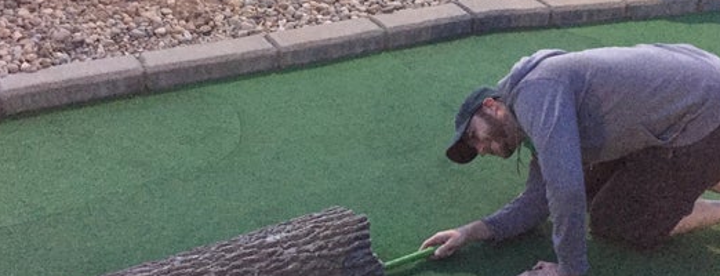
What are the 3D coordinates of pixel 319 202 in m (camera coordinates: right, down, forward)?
(-0.17, 0.26, 3.46)

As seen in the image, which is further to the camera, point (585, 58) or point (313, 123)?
point (313, 123)

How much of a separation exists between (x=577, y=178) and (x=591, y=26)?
300 centimetres

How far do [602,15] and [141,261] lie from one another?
3.48 m

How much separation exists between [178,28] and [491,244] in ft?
7.78

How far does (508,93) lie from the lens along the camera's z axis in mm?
2631

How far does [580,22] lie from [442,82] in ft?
4.30

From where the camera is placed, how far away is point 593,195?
10.9 feet

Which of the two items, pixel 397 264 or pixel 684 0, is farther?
pixel 684 0

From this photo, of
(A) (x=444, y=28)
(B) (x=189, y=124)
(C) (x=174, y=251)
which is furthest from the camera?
(A) (x=444, y=28)

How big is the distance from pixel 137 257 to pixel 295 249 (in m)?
0.68

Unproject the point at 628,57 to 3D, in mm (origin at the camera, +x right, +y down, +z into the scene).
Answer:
(883, -266, 2738)

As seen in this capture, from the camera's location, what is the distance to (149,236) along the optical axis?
10.5ft

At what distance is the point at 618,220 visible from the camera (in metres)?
3.14

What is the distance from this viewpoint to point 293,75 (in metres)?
4.50

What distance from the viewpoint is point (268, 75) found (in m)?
4.49

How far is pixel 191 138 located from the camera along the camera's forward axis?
12.7 ft

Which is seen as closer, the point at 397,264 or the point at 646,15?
the point at 397,264

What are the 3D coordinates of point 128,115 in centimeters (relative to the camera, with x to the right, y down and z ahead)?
(-110, -11, 405)

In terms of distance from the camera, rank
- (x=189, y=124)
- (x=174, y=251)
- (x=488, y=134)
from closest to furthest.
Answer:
(x=488, y=134), (x=174, y=251), (x=189, y=124)

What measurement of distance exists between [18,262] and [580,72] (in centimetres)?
208

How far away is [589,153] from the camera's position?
9.20 ft

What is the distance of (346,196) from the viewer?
3.49m
